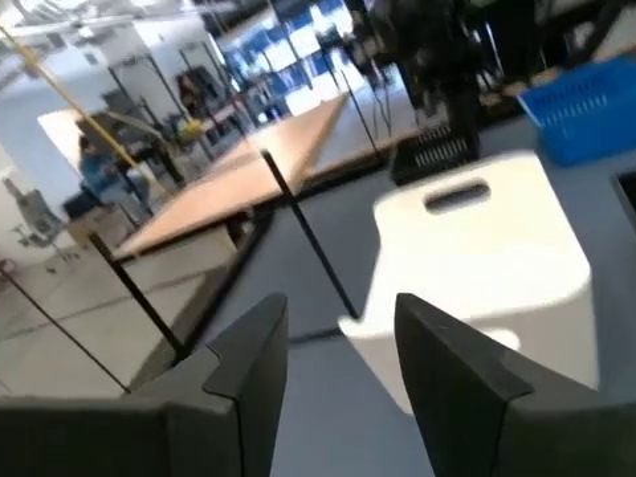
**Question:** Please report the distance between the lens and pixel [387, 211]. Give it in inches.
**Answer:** Roughly 15.6 inches.

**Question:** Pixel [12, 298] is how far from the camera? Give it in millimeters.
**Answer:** Roughly 4468 millimeters.

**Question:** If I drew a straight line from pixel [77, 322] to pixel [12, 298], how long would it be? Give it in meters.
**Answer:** Roughly 1.418 meters.

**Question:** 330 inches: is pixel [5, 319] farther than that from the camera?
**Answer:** No.

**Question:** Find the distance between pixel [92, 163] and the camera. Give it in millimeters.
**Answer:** Roughly 4529 millimeters.

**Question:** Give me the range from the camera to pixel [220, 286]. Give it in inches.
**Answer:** Roughly 23.2 inches.

